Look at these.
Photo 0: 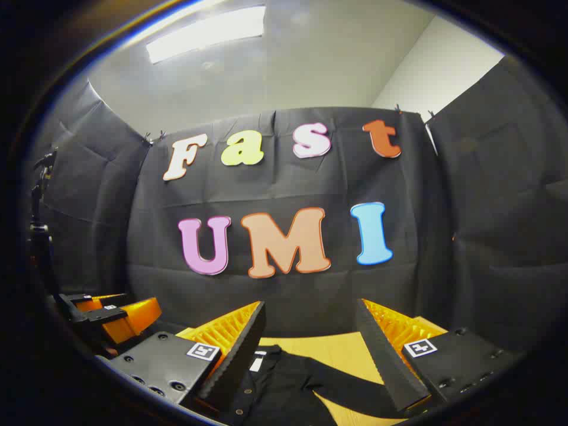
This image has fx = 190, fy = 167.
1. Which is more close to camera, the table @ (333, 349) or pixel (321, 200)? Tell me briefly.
I'd say the table @ (333, 349).
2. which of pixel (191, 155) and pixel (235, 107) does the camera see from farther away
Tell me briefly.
I'd go with pixel (235, 107).
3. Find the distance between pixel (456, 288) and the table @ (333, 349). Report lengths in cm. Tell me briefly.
Around 73.4 centimeters, point to point.
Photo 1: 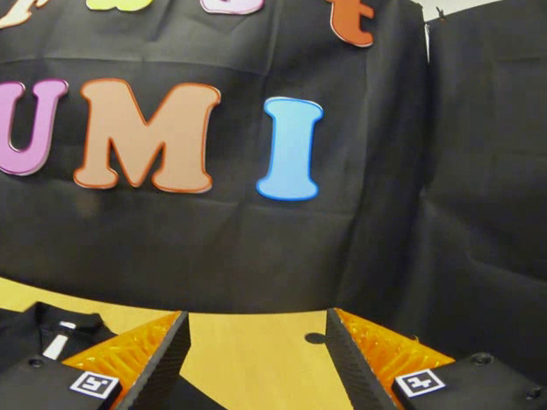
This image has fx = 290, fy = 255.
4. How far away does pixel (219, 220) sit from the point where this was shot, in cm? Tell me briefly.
Roughly 74.6 centimeters from the viewpoint.
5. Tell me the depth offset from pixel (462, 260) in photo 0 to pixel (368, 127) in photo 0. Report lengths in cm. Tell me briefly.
Pixel (368, 127) in photo 0 is 29.0 centimeters farther back.
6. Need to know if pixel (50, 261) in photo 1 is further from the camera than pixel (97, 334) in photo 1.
Yes
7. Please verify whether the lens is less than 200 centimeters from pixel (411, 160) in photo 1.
Yes
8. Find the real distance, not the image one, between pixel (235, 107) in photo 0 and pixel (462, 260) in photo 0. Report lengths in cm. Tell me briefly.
It comes to 268.2 centimeters.
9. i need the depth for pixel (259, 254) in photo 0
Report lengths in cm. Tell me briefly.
Close to 82.1 centimeters.
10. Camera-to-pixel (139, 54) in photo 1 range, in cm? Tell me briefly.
Close to 64.1 centimeters.
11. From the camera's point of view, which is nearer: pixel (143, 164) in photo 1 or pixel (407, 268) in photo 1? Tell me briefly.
It's pixel (143, 164) in photo 1.
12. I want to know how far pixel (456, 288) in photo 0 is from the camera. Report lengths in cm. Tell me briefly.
Its depth is about 63.4 centimeters.
